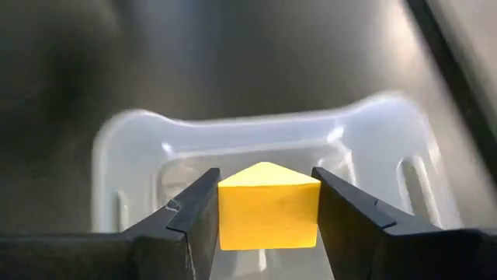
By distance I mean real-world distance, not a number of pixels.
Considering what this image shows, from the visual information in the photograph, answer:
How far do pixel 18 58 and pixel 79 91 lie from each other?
65 millimetres

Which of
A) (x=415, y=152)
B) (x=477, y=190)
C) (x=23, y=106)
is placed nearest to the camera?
(x=415, y=152)

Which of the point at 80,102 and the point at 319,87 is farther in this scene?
the point at 319,87

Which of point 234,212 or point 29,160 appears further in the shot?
point 29,160

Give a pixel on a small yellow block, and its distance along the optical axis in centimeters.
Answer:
(267, 206), 8.8 centimeters

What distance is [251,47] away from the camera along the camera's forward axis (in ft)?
0.922

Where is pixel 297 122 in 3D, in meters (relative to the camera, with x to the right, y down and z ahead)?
(0.042, -0.013, 0.210)

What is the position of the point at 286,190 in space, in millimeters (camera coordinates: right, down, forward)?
(14, 18, 87)

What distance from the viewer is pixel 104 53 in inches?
9.84

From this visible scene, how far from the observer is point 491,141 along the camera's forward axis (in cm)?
29.1

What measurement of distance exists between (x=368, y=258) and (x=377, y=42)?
0.321 meters

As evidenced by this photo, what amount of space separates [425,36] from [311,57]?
17.2 cm

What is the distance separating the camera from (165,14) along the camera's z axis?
0.273m

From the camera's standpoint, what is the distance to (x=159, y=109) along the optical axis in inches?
9.52

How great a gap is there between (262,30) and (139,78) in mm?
146

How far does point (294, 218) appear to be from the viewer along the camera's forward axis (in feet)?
0.296

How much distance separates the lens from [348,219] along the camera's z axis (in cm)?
7.3

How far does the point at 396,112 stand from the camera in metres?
0.190
